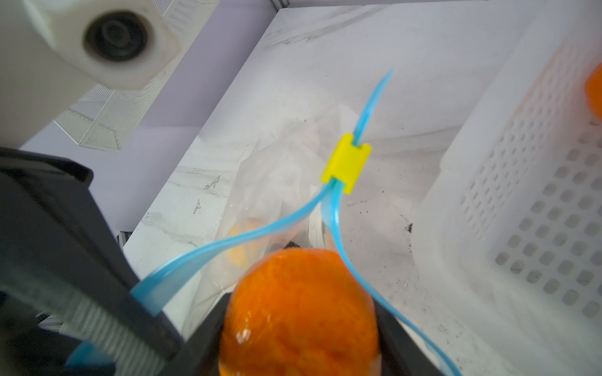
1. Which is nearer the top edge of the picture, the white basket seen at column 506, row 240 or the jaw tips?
the white basket seen at column 506, row 240
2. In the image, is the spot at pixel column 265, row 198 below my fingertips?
no
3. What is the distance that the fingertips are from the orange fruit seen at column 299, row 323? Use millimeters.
28
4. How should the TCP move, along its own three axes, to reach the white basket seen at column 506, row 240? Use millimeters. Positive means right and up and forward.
(173, -31, 71)
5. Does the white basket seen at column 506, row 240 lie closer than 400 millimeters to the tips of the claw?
yes
